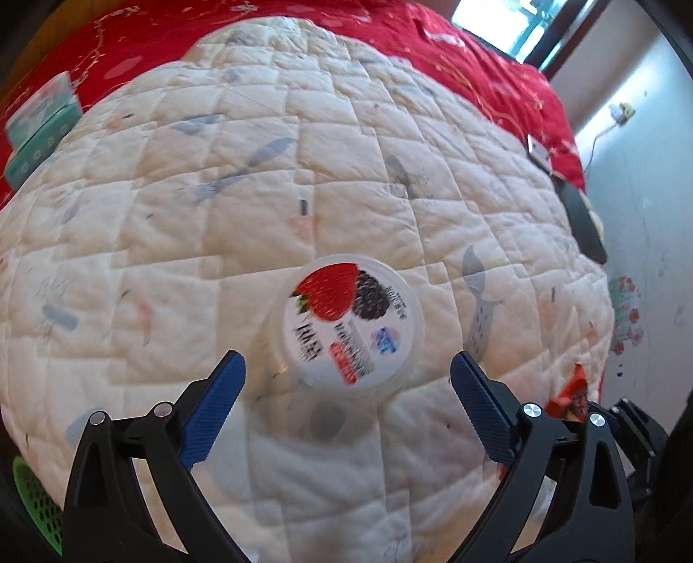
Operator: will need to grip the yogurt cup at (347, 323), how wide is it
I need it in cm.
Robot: 8.5 cm
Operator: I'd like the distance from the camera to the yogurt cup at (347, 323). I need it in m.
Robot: 0.145 m
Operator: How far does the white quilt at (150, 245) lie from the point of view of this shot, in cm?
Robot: 14.8 cm
